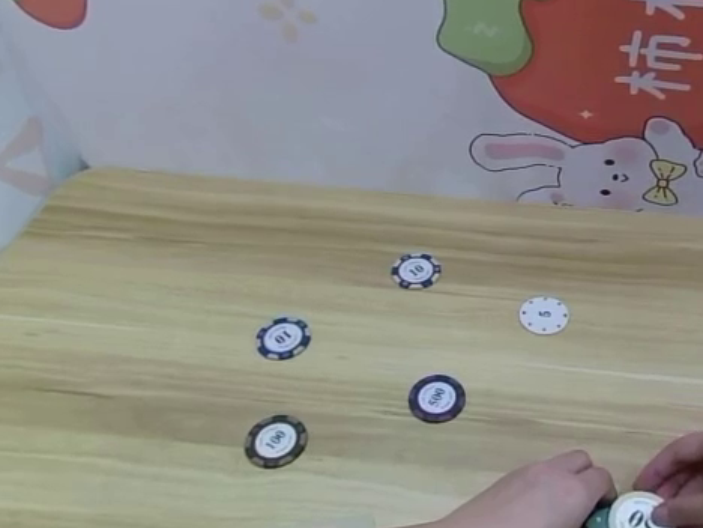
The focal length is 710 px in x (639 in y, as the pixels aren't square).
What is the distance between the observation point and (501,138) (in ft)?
1.886

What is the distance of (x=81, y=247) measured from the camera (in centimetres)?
65.7

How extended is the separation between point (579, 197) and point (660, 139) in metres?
0.099

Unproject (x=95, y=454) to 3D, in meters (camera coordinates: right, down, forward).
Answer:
(-0.160, 0.136, 0.522)

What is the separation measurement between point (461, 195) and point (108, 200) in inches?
12.22

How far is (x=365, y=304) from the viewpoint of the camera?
57.1cm

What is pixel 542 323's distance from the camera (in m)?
0.530

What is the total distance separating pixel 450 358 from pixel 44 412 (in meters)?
0.277

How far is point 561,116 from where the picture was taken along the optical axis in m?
0.542

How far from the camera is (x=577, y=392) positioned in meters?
0.489

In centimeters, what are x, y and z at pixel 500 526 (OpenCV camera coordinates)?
(7.3, 14.4, 35.0)

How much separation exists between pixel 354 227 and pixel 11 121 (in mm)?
297

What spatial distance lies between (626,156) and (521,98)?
4.30 inches

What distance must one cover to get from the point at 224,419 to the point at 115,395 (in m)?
0.082

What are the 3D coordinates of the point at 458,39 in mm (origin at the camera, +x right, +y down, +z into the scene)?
(76, -183, 507)

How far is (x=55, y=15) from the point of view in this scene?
592mm

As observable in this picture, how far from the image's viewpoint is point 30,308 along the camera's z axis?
617mm

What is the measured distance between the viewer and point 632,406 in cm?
47.3
